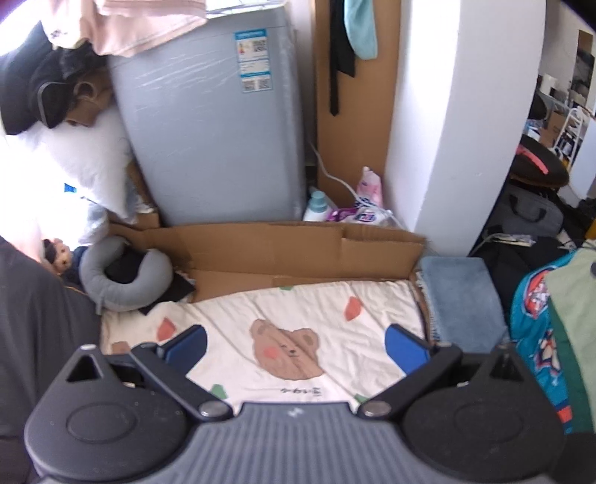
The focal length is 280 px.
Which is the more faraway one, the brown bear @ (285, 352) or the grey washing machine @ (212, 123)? The brown bear.
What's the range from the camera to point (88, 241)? Approximately 0.717 m.
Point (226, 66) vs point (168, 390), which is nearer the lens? Point (168, 390).
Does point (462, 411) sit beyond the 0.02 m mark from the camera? Yes.
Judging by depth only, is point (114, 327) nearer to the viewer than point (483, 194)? No.
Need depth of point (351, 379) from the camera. Approximately 0.682 m.
